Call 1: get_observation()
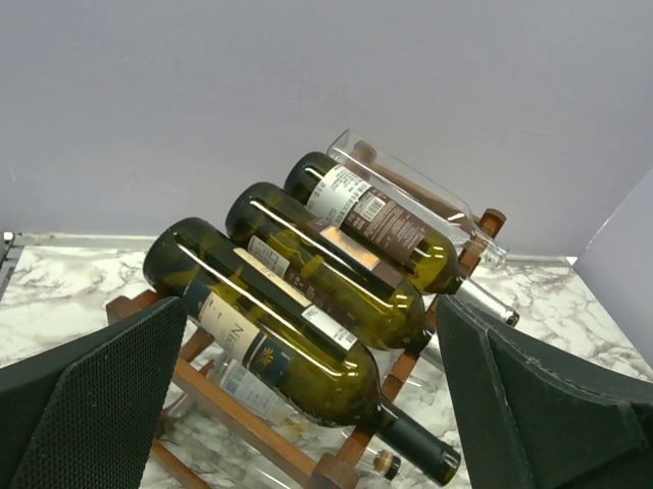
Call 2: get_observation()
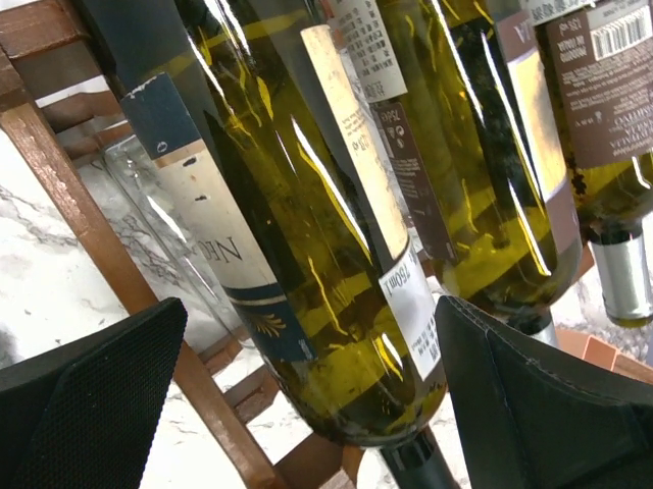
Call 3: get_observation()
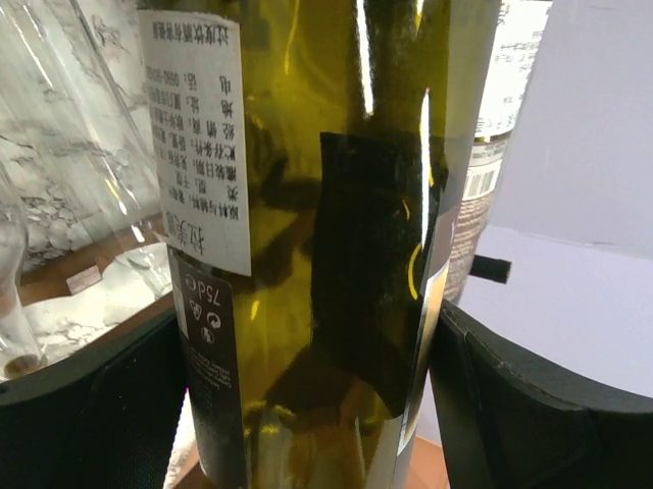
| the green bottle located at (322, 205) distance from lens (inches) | 3.2 |
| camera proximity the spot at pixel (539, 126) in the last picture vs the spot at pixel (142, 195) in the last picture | spot at pixel (142, 195) in the last picture |
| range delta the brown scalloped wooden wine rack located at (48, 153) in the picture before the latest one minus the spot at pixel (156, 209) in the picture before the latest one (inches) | -9.6 |
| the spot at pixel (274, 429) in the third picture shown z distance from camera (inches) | 4.0 |
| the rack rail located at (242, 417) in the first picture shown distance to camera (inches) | 12.8 |
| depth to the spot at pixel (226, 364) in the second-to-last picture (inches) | 15.5 |
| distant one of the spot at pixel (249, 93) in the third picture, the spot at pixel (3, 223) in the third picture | spot at pixel (3, 223) in the third picture |
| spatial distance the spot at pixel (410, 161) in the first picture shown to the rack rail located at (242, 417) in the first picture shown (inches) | 22.2 |
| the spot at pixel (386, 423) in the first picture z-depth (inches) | 12.9 |
